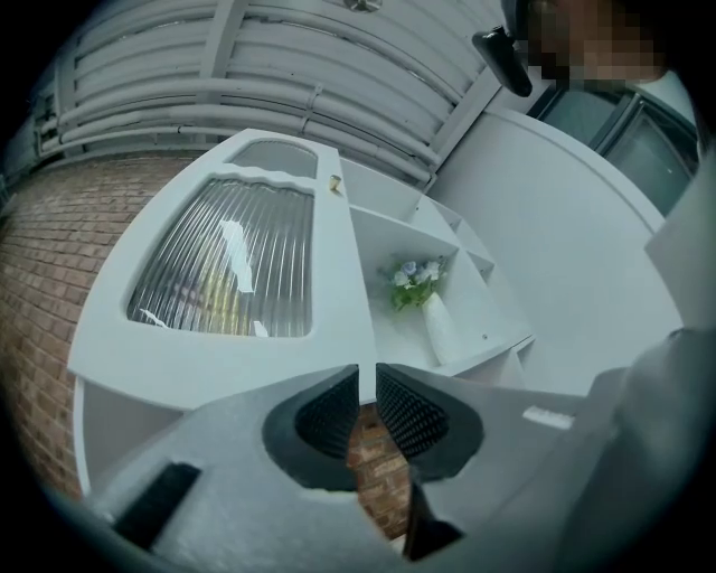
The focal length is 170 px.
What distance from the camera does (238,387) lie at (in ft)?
0.333

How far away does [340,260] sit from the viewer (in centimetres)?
18.3

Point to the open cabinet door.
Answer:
(223,347)

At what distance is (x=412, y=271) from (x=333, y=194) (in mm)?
263

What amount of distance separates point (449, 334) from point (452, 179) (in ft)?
4.562

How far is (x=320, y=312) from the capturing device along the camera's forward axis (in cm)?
14.5

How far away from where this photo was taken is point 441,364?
39.6 cm

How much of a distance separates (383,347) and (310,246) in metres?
0.361

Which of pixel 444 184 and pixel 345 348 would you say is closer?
pixel 345 348

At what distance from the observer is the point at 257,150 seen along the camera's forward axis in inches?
11.49

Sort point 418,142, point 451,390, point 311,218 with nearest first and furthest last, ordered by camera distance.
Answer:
point 451,390, point 311,218, point 418,142

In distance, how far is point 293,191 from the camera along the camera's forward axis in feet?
0.812

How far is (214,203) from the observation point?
174mm

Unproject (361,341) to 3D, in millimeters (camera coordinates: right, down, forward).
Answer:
(0, 52, 146)

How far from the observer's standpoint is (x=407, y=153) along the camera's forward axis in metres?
1.138

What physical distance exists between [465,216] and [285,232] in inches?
52.06

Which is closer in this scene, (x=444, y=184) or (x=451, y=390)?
(x=451, y=390)

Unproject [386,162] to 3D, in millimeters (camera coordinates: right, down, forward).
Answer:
(173, -849, 1026)
